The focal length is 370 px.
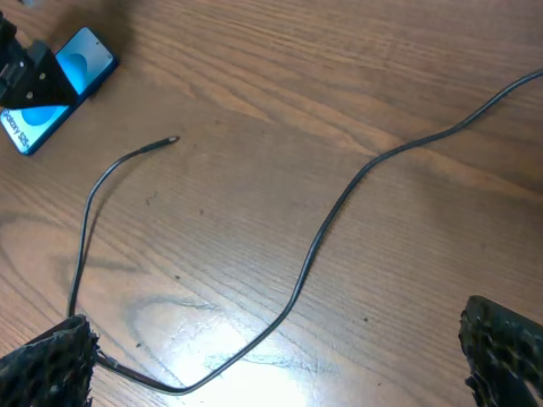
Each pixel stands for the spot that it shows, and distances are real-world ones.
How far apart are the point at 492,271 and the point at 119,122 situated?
14.96 inches

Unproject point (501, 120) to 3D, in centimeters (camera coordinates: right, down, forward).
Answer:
(18.9, -6.8, 30.2)

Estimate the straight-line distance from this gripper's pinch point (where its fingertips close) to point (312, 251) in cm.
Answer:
22.0

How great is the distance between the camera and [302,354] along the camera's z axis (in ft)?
1.005

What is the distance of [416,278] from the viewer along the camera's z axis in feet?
0.970

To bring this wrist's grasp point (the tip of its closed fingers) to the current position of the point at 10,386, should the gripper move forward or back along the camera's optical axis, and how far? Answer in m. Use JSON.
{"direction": "back", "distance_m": 0.029}

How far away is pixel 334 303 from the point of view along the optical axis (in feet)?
1.009

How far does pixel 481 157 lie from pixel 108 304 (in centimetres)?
36.4

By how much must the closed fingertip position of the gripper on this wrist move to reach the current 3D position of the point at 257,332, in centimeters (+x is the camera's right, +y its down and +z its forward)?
(-1.0, 7.8, 22.3)

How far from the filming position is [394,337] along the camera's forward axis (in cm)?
29.2

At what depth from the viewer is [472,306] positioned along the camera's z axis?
0.092 meters

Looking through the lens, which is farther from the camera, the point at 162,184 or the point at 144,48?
the point at 144,48

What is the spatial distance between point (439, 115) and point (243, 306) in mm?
237

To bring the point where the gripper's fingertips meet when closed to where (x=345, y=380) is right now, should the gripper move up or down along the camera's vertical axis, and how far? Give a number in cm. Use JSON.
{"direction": "down", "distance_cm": 10.8}

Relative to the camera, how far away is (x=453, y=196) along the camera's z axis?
0.301 meters

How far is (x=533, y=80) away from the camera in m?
0.302

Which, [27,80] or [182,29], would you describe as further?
[182,29]

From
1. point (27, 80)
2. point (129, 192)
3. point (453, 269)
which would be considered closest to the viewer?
point (453, 269)

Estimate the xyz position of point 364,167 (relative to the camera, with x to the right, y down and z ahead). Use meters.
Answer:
(0.080, -0.031, 0.317)

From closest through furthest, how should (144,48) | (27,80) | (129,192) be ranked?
(27,80) < (129,192) < (144,48)

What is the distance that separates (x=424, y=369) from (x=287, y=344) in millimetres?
108

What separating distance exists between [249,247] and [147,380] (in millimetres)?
155

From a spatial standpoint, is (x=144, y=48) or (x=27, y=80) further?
(x=144, y=48)

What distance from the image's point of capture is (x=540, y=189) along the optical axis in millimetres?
286

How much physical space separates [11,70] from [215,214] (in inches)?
8.65

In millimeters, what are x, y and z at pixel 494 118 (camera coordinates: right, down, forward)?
(184, -71, 304)

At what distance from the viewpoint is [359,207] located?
0.317 meters
